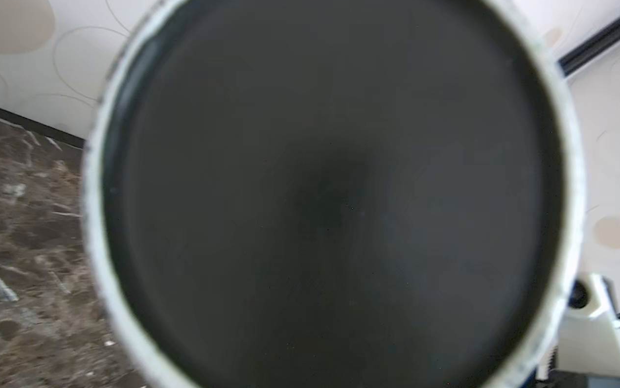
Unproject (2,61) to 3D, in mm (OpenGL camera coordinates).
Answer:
(-353, 144, -394)

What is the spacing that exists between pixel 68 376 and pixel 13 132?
277mm

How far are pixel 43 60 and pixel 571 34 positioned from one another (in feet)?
3.06

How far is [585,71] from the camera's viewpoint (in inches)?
26.29

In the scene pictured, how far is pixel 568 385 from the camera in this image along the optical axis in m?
0.18

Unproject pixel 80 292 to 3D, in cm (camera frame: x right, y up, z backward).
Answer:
(-24.7, -9.8, -37.8)

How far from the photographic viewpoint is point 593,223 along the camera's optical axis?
0.61 metres

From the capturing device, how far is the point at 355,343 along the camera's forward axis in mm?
66

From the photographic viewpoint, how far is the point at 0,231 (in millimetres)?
352

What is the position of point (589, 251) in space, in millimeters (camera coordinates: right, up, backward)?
(536, -102, -601)

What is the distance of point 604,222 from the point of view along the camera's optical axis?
59.7 cm

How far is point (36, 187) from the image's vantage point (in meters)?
0.40

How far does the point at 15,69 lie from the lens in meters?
0.41

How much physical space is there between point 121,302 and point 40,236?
40.9cm

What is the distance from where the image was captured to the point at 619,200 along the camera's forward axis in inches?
23.25

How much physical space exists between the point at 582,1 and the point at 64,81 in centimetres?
88.7

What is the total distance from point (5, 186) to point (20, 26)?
0.17 m

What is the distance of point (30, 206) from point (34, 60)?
6.46 inches
